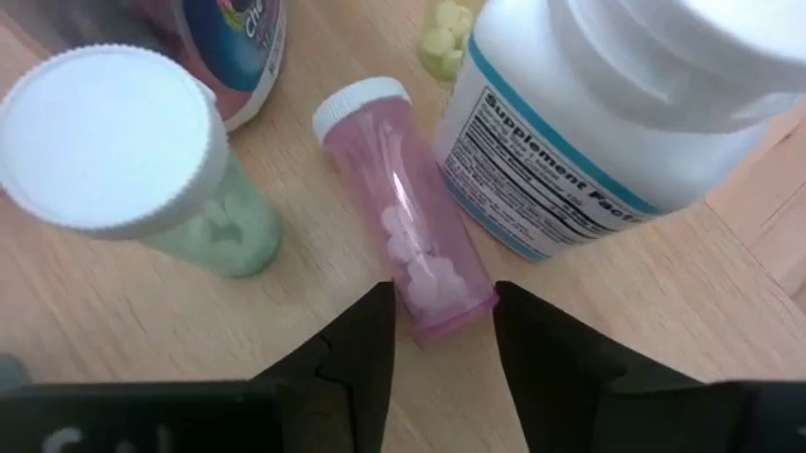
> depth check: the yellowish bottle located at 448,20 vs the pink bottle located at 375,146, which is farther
yellowish bottle
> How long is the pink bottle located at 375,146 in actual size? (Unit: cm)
6.5
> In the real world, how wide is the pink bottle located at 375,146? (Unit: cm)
2.1
